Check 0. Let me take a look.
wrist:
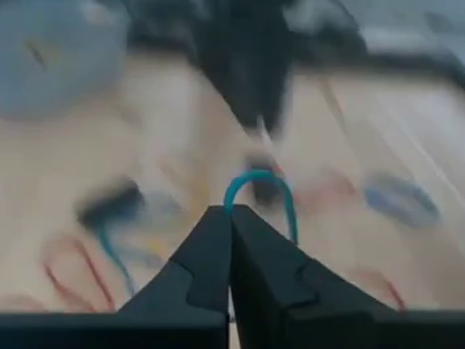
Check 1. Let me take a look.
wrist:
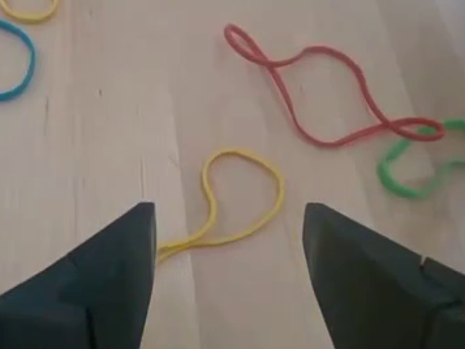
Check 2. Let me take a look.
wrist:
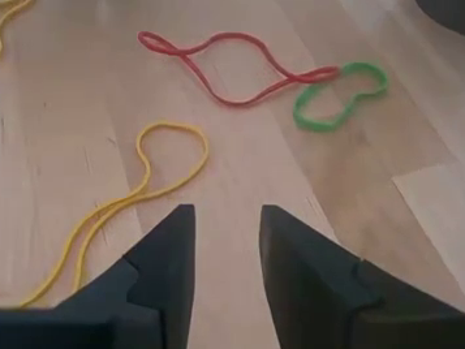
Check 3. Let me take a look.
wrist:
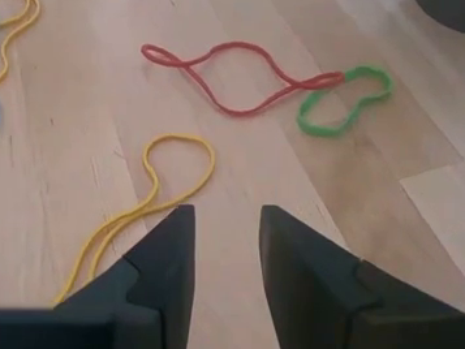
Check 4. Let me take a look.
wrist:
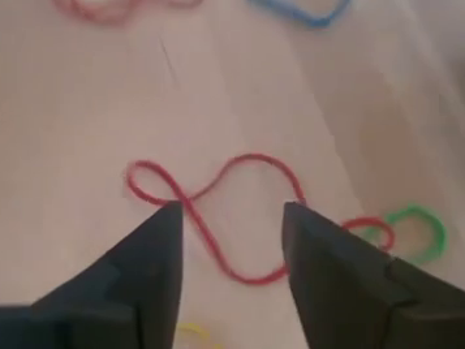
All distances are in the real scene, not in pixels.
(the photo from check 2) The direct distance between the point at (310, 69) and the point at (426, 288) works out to 5.8 inches.
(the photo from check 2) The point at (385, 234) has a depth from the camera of 9.0 inches.
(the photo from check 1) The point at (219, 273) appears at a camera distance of 7.1 inches.
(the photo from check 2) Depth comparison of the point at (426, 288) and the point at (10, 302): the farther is the point at (426, 288).
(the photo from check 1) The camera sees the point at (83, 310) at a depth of 2.3 inches.
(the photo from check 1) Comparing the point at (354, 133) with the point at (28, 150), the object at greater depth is the point at (354, 133).
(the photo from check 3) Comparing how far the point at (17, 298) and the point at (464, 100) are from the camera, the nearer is the point at (17, 298).
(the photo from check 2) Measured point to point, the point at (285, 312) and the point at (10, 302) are 5.5 inches apart.
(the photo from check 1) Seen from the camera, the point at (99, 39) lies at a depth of 7.9 inches.
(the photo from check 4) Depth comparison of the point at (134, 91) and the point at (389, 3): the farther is the point at (389, 3).
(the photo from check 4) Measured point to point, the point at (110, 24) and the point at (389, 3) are 7.1 inches apart.
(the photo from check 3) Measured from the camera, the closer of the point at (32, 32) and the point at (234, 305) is the point at (234, 305).
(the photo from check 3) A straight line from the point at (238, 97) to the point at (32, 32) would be 5.7 inches long.
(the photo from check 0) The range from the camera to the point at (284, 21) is 12.7 inches.
